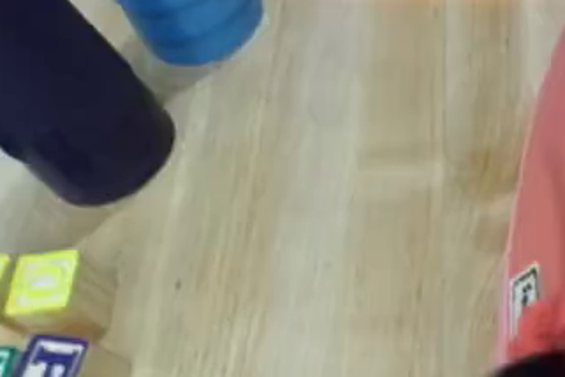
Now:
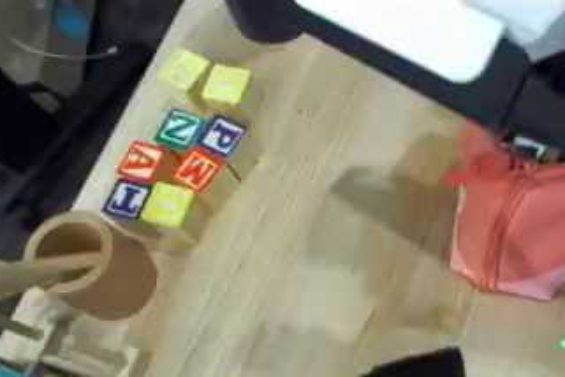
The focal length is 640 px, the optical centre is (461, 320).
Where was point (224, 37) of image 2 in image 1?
[41, 215]
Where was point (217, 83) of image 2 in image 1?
[26, 286]
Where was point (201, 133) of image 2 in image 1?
[13, 373]
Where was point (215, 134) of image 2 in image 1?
[38, 369]
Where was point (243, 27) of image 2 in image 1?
[63, 189]
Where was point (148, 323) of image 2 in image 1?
out of view
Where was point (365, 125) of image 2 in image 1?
[284, 274]
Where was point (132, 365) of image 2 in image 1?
out of view
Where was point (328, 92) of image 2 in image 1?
[214, 243]
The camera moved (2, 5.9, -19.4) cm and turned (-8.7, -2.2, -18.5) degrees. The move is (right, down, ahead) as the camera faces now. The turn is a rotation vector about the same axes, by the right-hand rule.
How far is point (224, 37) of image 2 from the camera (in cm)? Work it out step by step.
Same point in image 1: (41, 215)
Lens distortion: small
With the camera's turn undone = (41, 215) rotated by (8.7, 2.2, 18.5) degrees = (126, -13)
Parallax in x = 126 - 224 = -98 px
Pixels from centre = 126 - 461 = -335 px
Depth = (focal length × move right - pixels from centre × move ahead) / parallax = (640 × 2 - (-335) × (-19.4)) / (-98) = (1280 - 6499) / (-98) = -5219 / (-98) = 53.3 cm
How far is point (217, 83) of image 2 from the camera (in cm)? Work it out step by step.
Same point in image 1: (26, 286)
Lens distortion: small
With the camera's turn undone = (26, 286) rotated by (8.7, 2.2, 18.5) degrees = (95, 55)
Parallax in x = 95 - 217 = -122 px
Pixels from centre = 95 - 461 = -366 px
Depth = (focal length × move right - pixels from centre × move ahead) / parallax = (640 × 2 - (-366) × (-19.4)) / (-122) = (1280 - 7100.4) / (-122) = -5820.4 / (-122) = 47.7 cm
